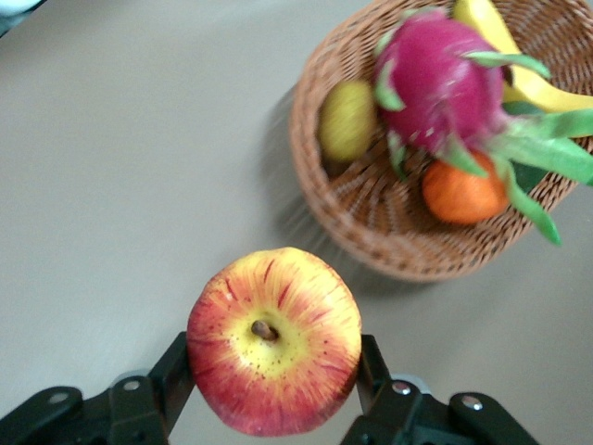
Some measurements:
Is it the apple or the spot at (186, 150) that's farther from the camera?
The spot at (186, 150).
